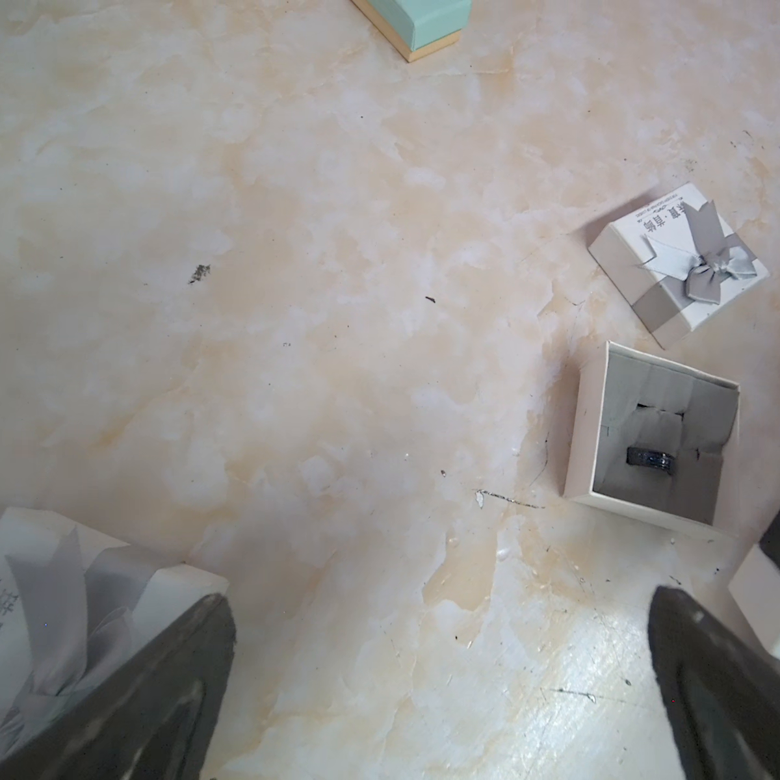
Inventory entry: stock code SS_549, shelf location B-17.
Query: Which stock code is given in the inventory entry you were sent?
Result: The stock code is SS_549.
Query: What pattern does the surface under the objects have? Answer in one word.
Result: Marbled
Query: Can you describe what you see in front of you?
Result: I'm looking down at a glossy, marbled beige surface with some dark marks and scratches on it. Several small gift-style boxes are spread around, some with grey ribbon bows, and one open box on the right has a grey lining. The dark fingers of my gripper show at the bottom left and bottom right.
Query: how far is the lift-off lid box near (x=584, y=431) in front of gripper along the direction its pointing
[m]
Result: 0.122 m.
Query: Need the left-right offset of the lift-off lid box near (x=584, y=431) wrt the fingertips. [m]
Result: Right 0.074 m.
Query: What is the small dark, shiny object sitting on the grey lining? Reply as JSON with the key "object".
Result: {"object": "ring"}
